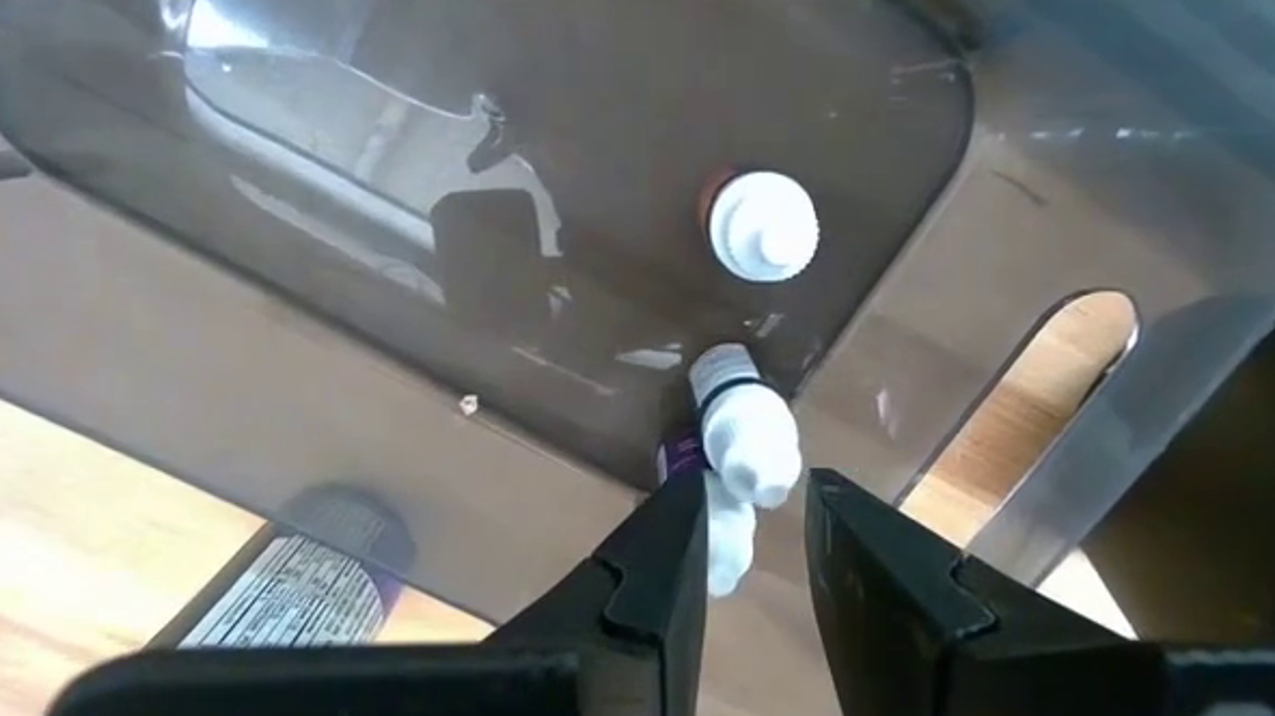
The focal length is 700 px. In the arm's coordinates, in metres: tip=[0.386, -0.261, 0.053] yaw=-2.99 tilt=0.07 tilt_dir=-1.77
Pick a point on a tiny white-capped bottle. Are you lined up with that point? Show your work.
Tiny white-capped bottle: at (749, 425)
Where the gripper would land: (761, 492)
Offset right in the picture ≈ -0.002 m
Offset up in the picture ≈ 0.009 m
Picture right, in the arm's axes = (cos(yaw), sin(yaw)) = (cos(-2.99), sin(-2.99)) = (-0.989, -0.151)
Picture up, in the arm's axes = (-sin(yaw), cos(yaw)) = (0.151, -0.989)
Move = offset right × picture right + offset up × picture up = -0.002 × (-0.989, -0.151) + 0.009 × (0.151, -0.989) = (0.003, -0.009) m
Target = tip + move = (0.386, -0.261) + (0.003, -0.009) = (0.389, -0.270) m
Distance to move = √(0.003² + (-0.009)²) = 0.009 m
Lined up (within 0.02 m)? 0.009 < 0.02, so yes
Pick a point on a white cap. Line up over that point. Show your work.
White cap: at (762, 218)
Where the gripper would land: (761, 492)
Offset right in the picture ≈ -0.001 m
Offset up in the picture ≈ 0.043 m
Picture right, in the arm's axes = (cos(yaw), sin(yaw)) = (cos(-2.99), sin(-2.99)) = (-0.989, -0.151)
Picture up, in the arm's axes = (-sin(yaw), cos(yaw)) = (0.151, -0.989)
Move = offset right × picture right + offset up × picture up = -0.001 × (-0.989, -0.151) + 0.043 × (0.151, -0.989) = (0.007, -0.042) m
Target = tip + move = (0.386, -0.261) + (0.007, -0.042) = (0.393, -0.303) m
Distance to move = √(0.007² + (-0.042)²) = 0.043 m
Lined up already (within 0.02 m)? 0.043 ≥ 0.02, so no
